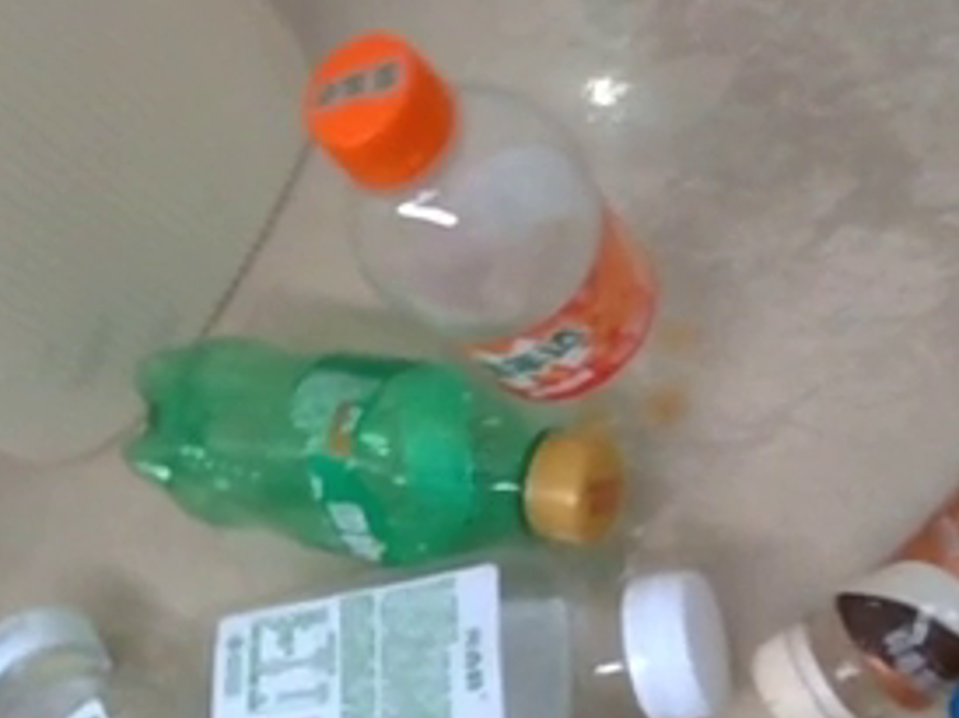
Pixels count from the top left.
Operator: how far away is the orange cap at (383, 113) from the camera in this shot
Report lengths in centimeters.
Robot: about 29.6 cm
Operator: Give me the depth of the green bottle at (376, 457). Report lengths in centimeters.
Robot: about 38.9 cm
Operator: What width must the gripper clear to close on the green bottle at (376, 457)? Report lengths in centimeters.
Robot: about 5.9 cm
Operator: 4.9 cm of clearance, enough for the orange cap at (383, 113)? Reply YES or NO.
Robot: YES
